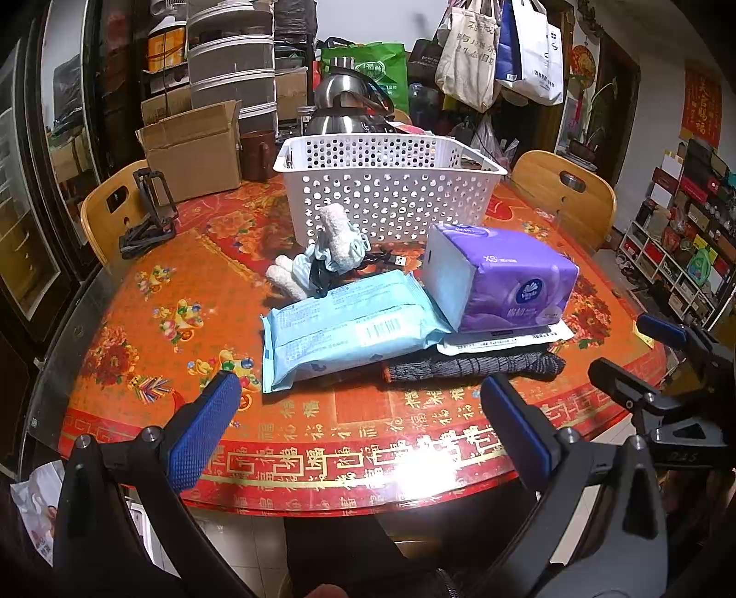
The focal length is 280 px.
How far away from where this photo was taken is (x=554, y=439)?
0.06 m

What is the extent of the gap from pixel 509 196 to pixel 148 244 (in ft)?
2.53

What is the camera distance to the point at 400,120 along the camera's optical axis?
1.03m

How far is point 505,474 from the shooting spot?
0.575 feet

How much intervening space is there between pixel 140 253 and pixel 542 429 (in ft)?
1.83

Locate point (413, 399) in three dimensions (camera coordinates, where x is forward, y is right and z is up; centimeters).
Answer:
(23.1, 4.6, -9.4)

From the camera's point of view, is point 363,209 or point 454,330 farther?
point 363,209

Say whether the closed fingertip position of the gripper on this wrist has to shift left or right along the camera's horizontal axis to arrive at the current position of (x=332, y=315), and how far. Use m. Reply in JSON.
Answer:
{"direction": "left", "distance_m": 0.023}

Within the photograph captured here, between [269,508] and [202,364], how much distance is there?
155 mm

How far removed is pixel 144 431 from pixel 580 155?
2.55m

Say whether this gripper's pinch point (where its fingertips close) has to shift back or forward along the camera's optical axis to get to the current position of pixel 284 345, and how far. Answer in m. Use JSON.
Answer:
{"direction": "forward", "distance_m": 0.092}

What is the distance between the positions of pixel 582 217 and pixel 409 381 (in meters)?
0.81

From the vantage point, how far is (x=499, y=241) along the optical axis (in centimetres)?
22.2

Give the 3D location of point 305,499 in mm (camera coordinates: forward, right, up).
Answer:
(164, -41, -154)

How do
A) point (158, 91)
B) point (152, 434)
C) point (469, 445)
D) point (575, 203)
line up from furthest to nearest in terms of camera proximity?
point (158, 91) → point (575, 203) → point (469, 445) → point (152, 434)

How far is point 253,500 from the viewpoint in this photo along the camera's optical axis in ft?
0.52

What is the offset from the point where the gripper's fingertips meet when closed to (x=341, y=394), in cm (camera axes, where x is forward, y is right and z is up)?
(10.3, -1.7, -5.5)

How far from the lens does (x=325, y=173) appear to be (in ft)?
0.96

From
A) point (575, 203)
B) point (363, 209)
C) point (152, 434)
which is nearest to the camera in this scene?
point (152, 434)

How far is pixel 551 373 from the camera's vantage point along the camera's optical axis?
22.7cm

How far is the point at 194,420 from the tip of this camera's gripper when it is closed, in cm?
7.9

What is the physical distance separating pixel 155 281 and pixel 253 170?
1.208 feet

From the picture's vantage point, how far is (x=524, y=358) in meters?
0.23

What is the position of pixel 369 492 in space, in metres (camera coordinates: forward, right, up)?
(0.171, 0.006, -0.149)

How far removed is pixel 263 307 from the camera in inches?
12.03

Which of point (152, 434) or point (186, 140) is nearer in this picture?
point (152, 434)

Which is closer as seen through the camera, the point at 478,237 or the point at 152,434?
the point at 152,434
